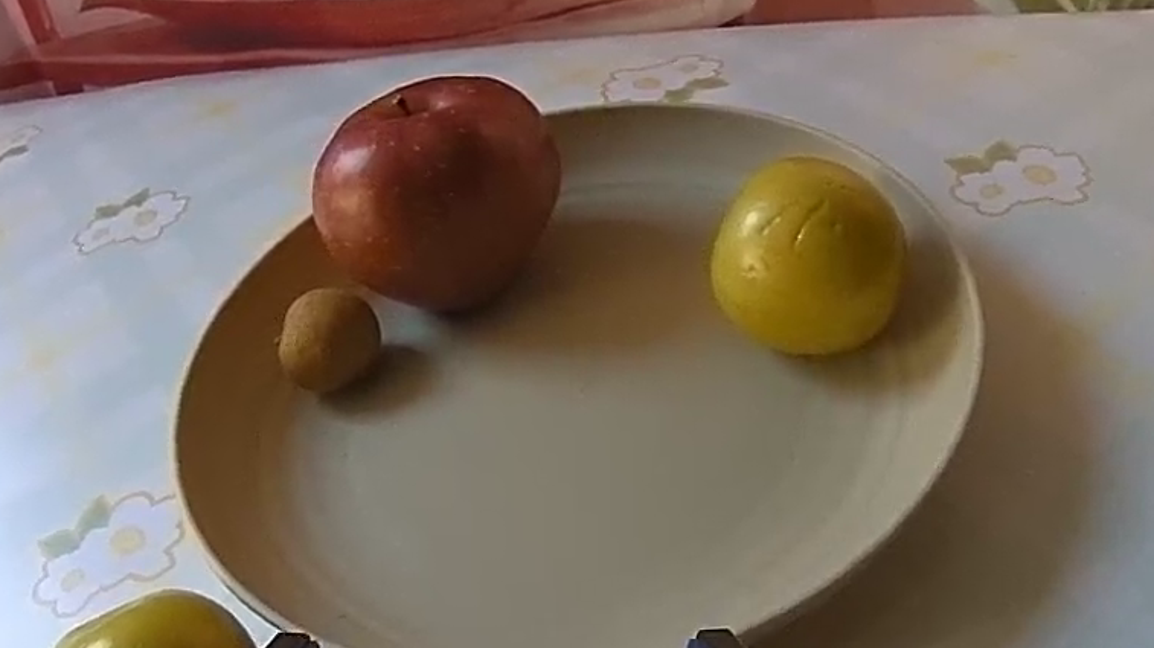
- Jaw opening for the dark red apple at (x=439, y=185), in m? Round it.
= 0.06
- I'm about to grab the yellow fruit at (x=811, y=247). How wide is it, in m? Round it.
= 0.05
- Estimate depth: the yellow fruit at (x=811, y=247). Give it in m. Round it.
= 0.25
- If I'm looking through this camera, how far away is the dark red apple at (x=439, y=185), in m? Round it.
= 0.29
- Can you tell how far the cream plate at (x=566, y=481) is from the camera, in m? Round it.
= 0.27
